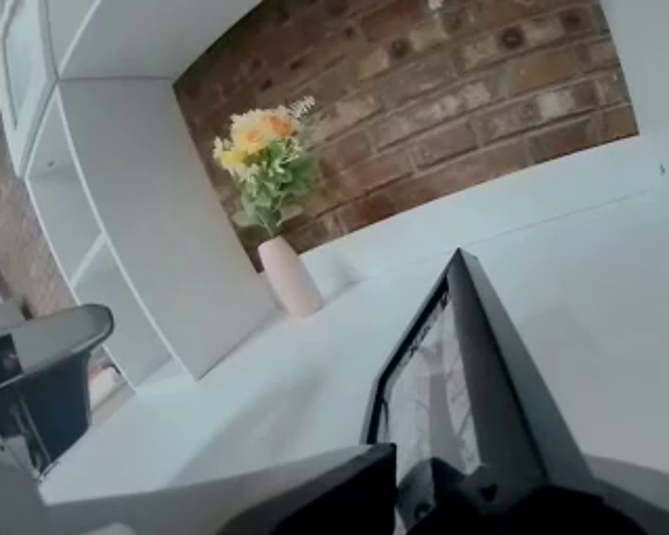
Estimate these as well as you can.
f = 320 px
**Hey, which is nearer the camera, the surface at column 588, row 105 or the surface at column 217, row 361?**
surface at column 588, row 105

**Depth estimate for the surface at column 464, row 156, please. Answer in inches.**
19

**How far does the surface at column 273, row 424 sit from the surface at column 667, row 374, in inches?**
11

